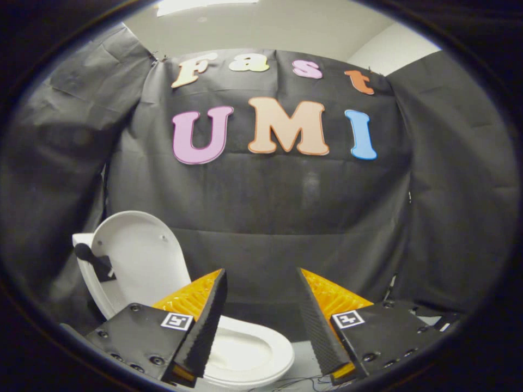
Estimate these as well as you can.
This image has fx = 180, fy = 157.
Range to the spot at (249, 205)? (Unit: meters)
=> 0.700 meters
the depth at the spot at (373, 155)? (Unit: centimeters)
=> 70.2 centimeters
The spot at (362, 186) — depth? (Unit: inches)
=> 27.6 inches
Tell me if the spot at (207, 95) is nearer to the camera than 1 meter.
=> Yes
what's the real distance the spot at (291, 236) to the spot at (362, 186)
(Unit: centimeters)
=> 40.4 centimeters
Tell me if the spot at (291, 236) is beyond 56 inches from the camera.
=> No
